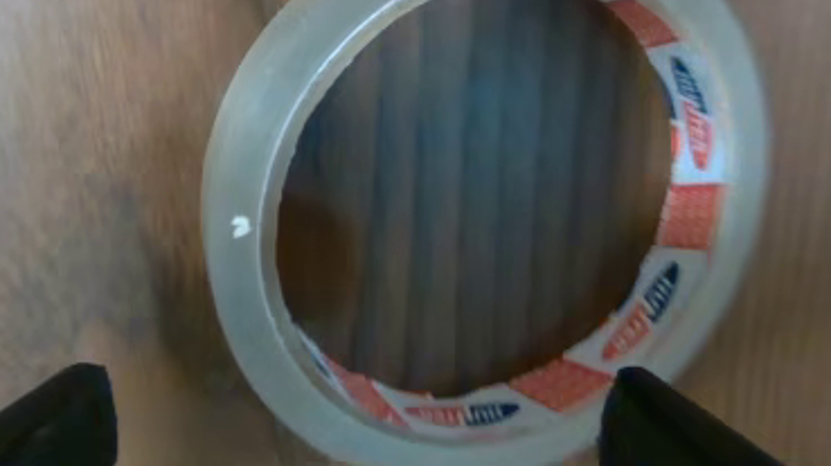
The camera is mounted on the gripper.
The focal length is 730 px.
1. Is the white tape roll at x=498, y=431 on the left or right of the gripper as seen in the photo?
Should be right.
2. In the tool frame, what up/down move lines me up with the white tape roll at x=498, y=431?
Move 0.026m down.
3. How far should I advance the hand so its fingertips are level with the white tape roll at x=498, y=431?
Around 0.020m forward.
